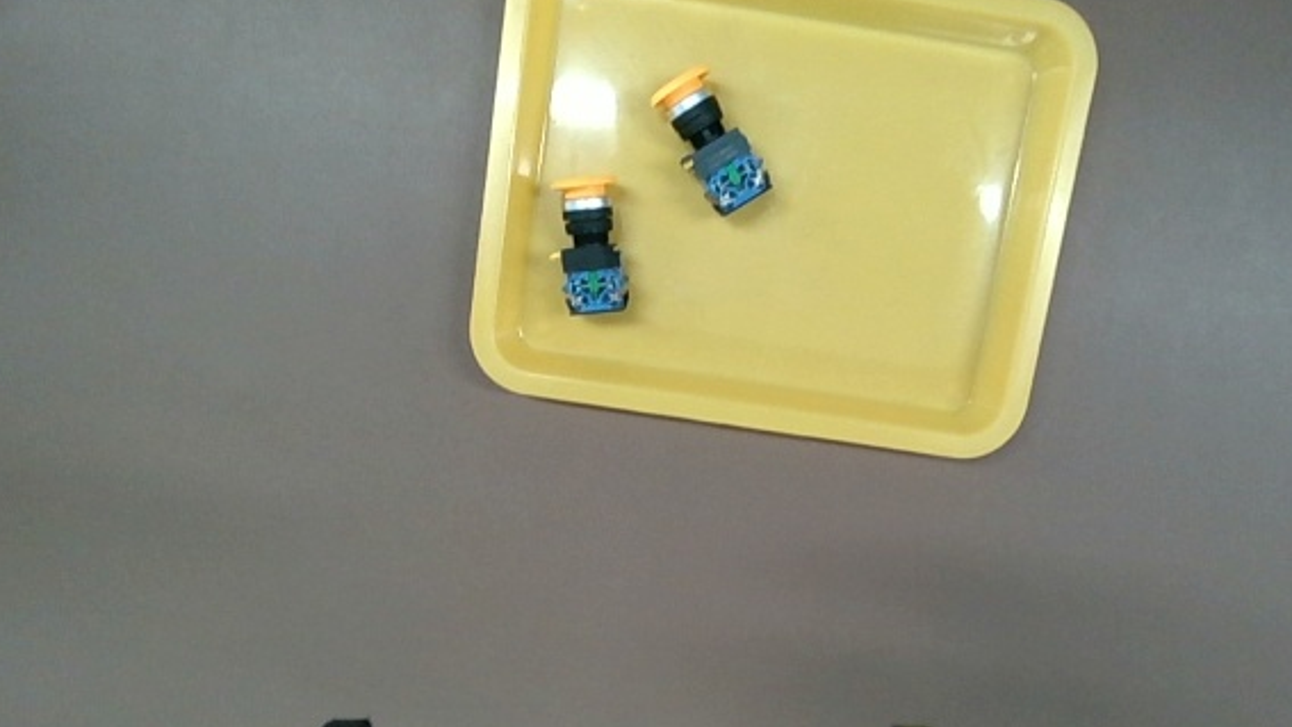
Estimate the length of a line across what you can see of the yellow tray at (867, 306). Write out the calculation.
Real size ~ 33.5 cm
Opposite edges: (491, 147), (1060, 239)
Apparent size = sqrt((1060 - 491)**2 + (239 - 147)**2) = 576 px
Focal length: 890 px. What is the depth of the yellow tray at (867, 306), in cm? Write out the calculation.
Depth = focal length * real size / apparent size = 890 * 33.5 / 576 = 51.8 cm
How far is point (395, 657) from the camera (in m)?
0.578
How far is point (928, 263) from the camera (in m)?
0.538
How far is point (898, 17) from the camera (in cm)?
50.5
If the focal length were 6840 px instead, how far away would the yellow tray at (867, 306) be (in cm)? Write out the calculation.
Depth = focal length * real size / apparent size = 6840 * 33.5 / 576 = 397.8 cm
